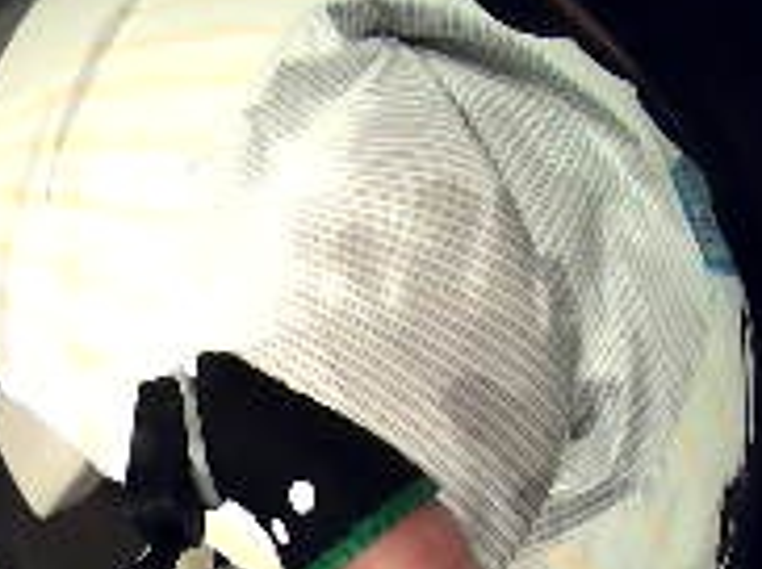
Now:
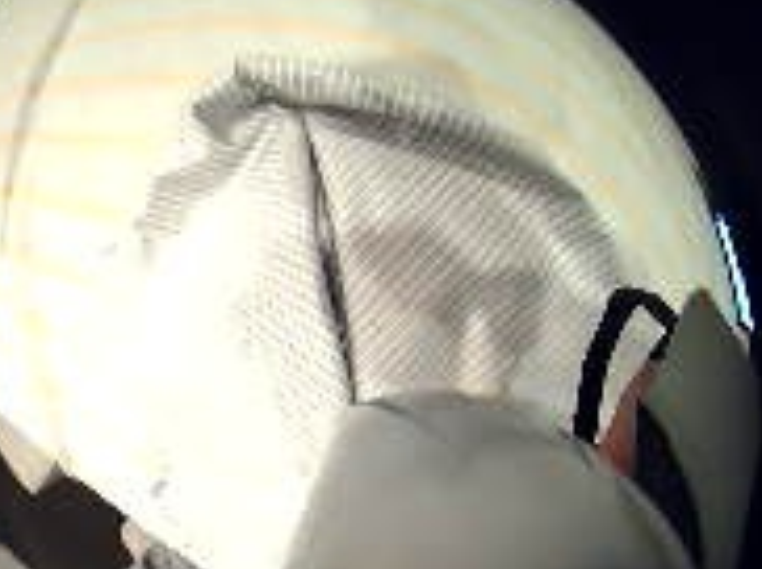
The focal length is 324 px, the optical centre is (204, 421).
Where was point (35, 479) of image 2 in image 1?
[47, 498]
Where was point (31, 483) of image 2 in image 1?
[41, 506]
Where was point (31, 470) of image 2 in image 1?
[41, 492]
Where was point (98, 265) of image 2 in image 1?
[171, 195]
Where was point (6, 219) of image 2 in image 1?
[53, 172]
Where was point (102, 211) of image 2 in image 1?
[180, 140]
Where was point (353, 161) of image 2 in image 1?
[476, 84]
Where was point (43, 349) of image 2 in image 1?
[84, 308]
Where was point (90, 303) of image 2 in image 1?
[156, 240]
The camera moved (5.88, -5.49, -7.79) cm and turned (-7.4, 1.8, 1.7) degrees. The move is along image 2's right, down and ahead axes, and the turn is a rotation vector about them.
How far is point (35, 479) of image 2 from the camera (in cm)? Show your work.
Same point in image 1: (47, 498)
Lens distortion: too large to triangulate
Depth ≈ 110.9 cm
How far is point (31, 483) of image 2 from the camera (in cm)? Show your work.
Same point in image 1: (41, 506)
Lens distortion: too large to triangulate
Depth ≈ 113.7 cm
